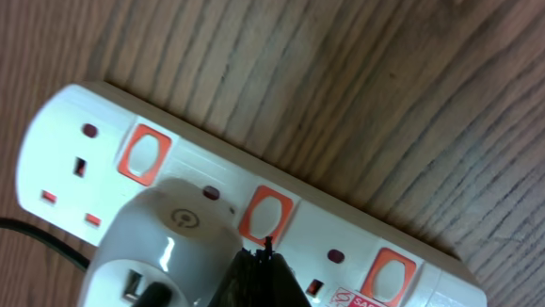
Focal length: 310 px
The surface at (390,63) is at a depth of 12.0 centimeters.
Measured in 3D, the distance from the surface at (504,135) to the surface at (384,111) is 4.7 centimeters.
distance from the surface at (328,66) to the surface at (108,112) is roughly 9.0 centimeters
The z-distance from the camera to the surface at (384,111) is 12.5 centimeters.
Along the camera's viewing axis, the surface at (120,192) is 12.4 centimeters out.
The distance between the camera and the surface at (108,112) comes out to 12.1 centimeters.
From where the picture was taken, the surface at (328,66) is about 12.3 centimeters away.
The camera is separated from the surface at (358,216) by 13.0 centimeters.
